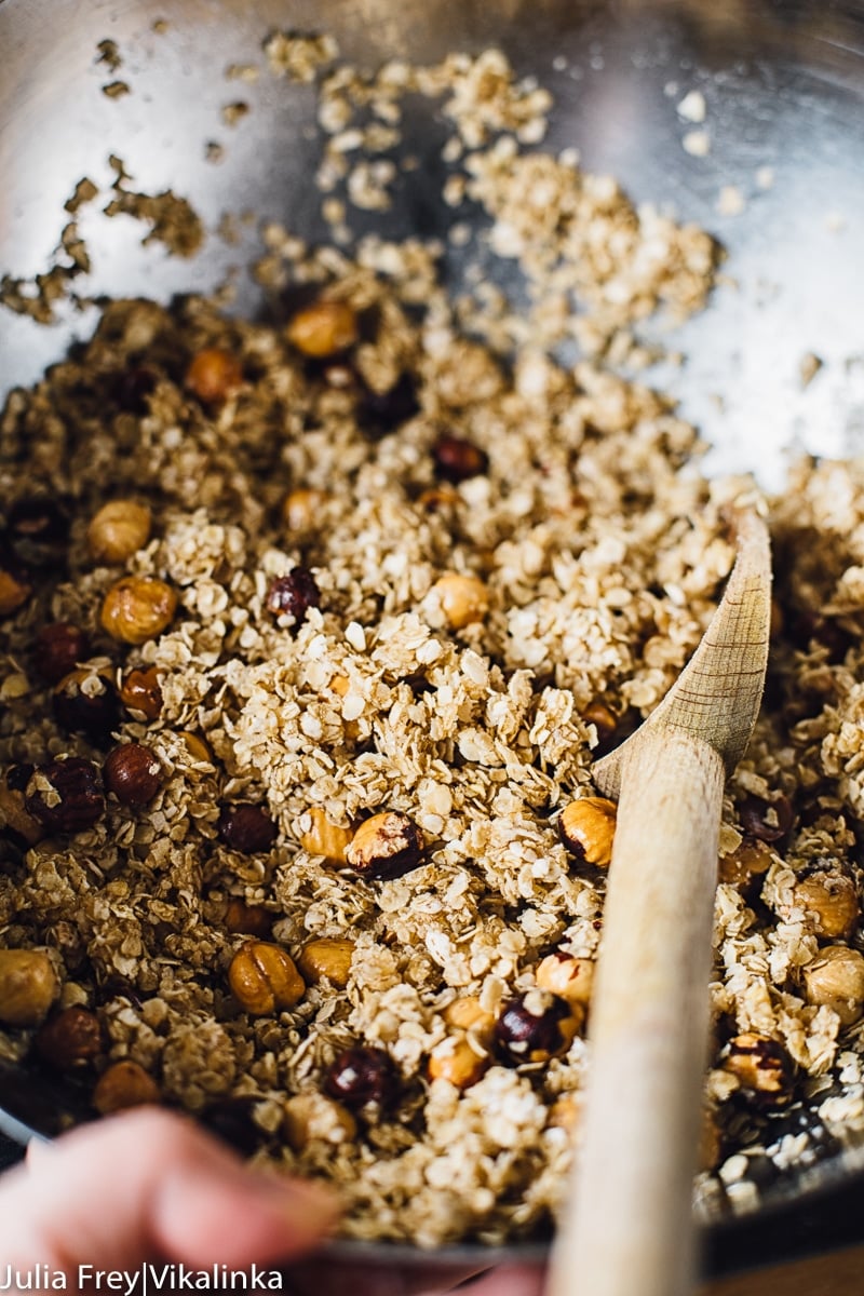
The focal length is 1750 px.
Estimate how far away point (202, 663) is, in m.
0.344
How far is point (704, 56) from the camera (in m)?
0.381
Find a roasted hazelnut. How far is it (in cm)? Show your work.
Position in the image: (535, 1026)
Endpoints: (496, 1042), (578, 1007)
Size in the image = √((578 − 496)² + (1042 − 1007)²) = 89 px
Real size ≈ 1.5 cm
Distance from the camera = focal length × real size ÷ size in the image = 1750 × 1.5 ÷ 89 = 29.5 cm
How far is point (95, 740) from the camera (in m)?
0.342
